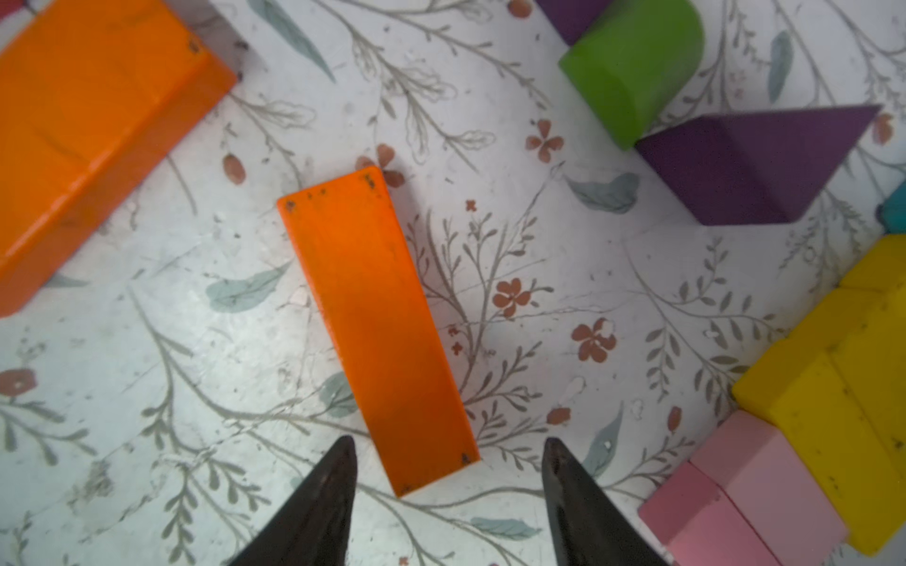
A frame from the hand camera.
(1) How far do I need to slide sideways to line up with the lime-green cylinder?
Solution: 0.051 metres right.
(2) How far does the TCP still need to travel forward to reach the level of the pink blocks?
Solution: 0.008 metres.
(3) Where is the flat orange bar relative to my fingertips, in my own frame?
Solution: 0.021 metres left, 0.035 metres up and 0.012 metres forward.
(4) left or right of the gripper, the pink blocks?
Solution: Right.
(5) State the up/down offset of the lime-green cylinder from the gripper's pointing line in the end effector's frame.
Solution: 0.098 metres up.
(6) In the end effector's frame, where vertically is the pink blocks compared with the gripper's line of pointing?
Solution: 0.033 metres down.
